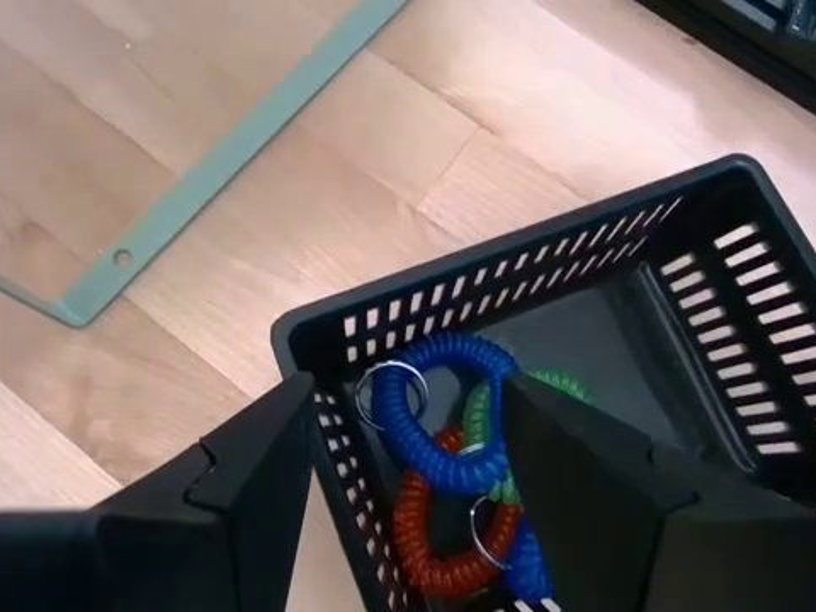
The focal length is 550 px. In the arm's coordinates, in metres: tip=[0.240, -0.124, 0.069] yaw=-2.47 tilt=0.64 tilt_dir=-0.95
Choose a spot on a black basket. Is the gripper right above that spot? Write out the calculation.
Black basket: at (662, 294)
Spot straight below the gripper: (388, 423)
Error right in the picture ≈ 0.105 m
Error up in the picture ≈ 0.049 m
Picture right, in the arm's axes = (cos(yaw), sin(yaw)) = (cos(-2.47), sin(-2.47)) = (-0.783, -0.622)
Picture up, in the arm's axes = (-sin(yaw), cos(yaw)) = (0.622, -0.783)
Move = error right × picture right + error up × picture up = 0.105 × (-0.783, -0.622) + 0.049 × (0.622, -0.783) = (-0.052, -0.104) m
Goal = tip + move = (0.240, -0.124) + (-0.052, -0.104) = (0.188, -0.228) m
Length of the move = √((-0.052)² + (-0.104)²) = 0.116 m
Lined up (within 0.02 m)? 0.116 ≥ 0.02, so no
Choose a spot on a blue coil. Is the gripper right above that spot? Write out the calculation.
Blue coil: at (464, 475)
Spot straight below the gripper: (388, 423)
Error right in the picture ≈ 0.021 m
Error up in the picture ≈ -0.015 m
Picture right, in the arm's axes = (cos(yaw), sin(yaw)) = (cos(-2.47), sin(-2.47)) = (-0.783, -0.622)
Picture up, in the arm's axes = (-sin(yaw), cos(yaw)) = (0.622, -0.783)
Move = error right × picture right + error up × picture up = 0.021 × (-0.783, -0.622) + (-0.015) × (0.622, -0.783) = (-0.026, -0.001) m
Goal = tip + move = (0.240, -0.124) + (-0.026, -0.001) = (0.214, -0.125) m
Length of the move = √((-0.026)² + (-0.001)²) = 0.026 m
Lined up (within 0.02 m)? 0.026 ≥ 0.02, so no
